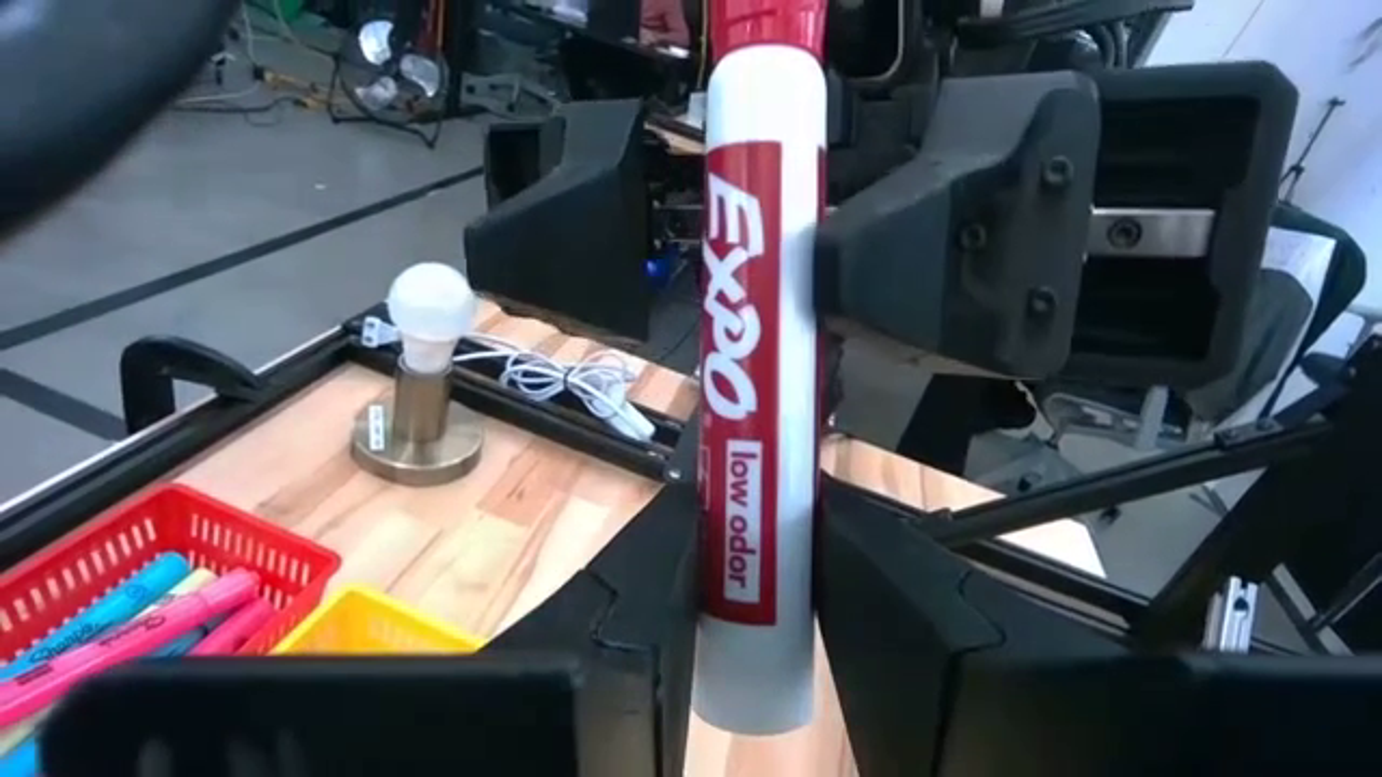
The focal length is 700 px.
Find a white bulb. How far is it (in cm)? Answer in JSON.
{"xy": [428, 292], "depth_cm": 47.8}
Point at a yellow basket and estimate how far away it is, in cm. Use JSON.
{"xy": [361, 622], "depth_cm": 36.9}
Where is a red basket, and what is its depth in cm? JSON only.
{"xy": [175, 519], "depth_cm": 38.9}
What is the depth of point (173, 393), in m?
0.522
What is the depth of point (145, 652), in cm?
33.6
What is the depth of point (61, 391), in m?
1.678
